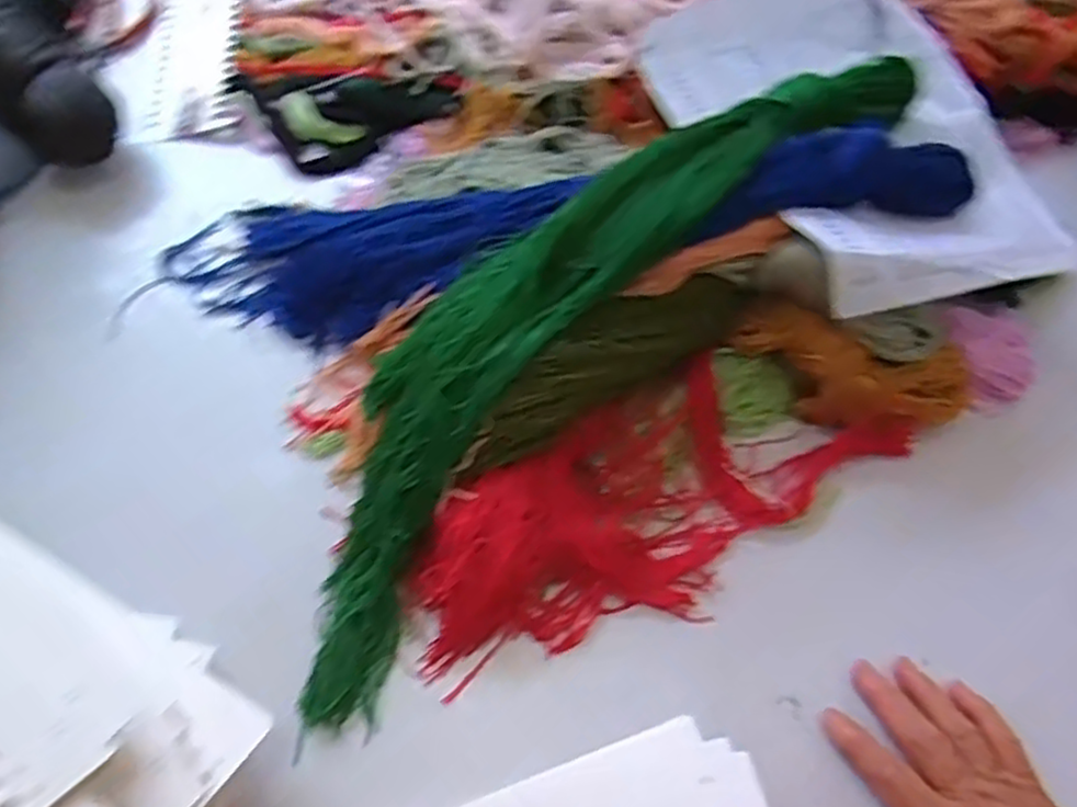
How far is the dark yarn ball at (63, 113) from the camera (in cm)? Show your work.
Edge pixels: (65, 60), (65, 165)
Actual span: about 8.1 cm
Apparent span = 165 - 60 = 105 px
Focal length: about 770 px
Depth = focal length * actual span / apparent span = 770 * 8.1 / 105 = 59.4 cm
